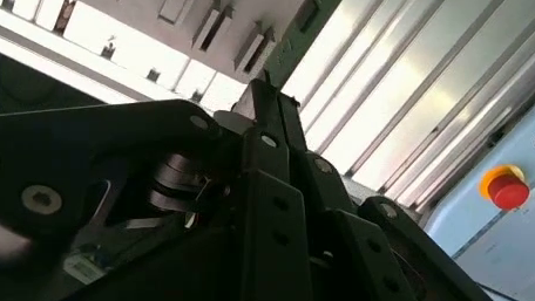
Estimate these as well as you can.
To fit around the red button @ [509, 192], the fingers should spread 0.030 m.
